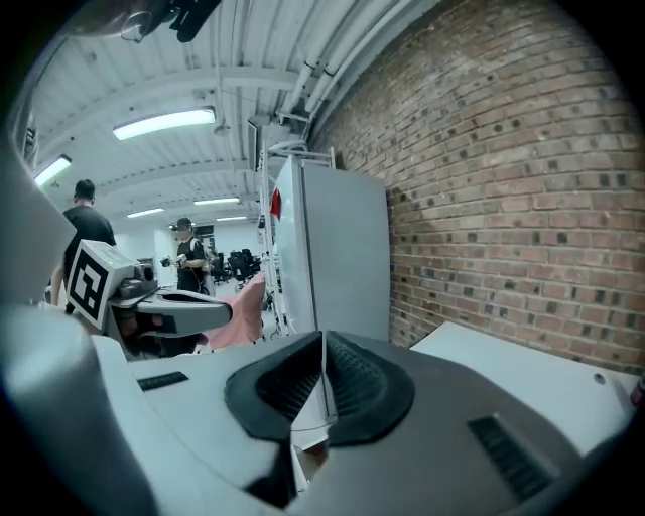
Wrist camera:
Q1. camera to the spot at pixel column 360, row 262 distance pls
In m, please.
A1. 0.752

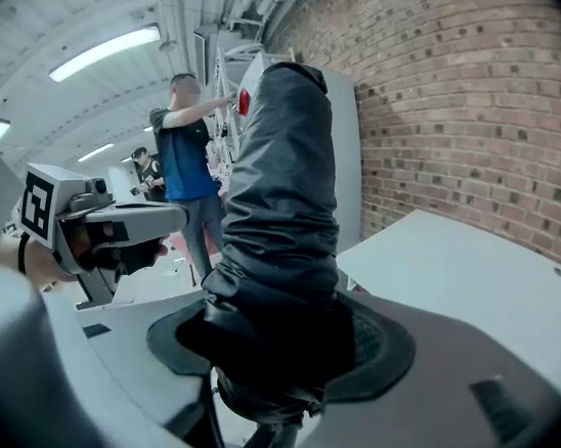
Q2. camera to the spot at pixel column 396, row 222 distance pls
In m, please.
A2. 0.608

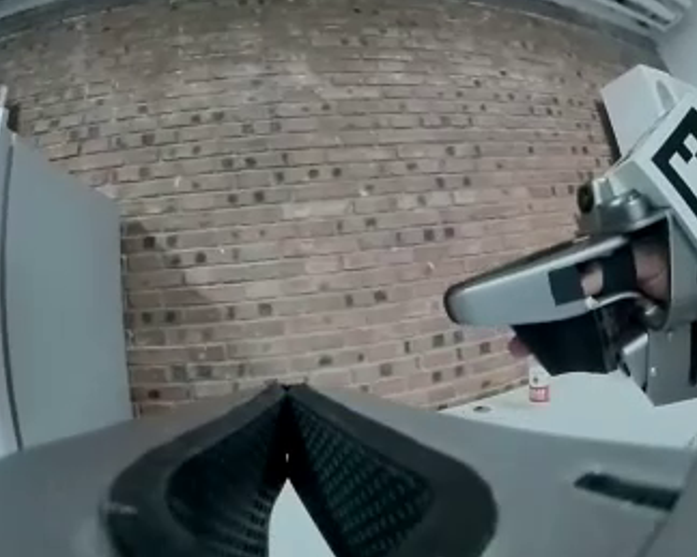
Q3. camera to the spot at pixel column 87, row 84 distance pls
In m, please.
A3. 0.810

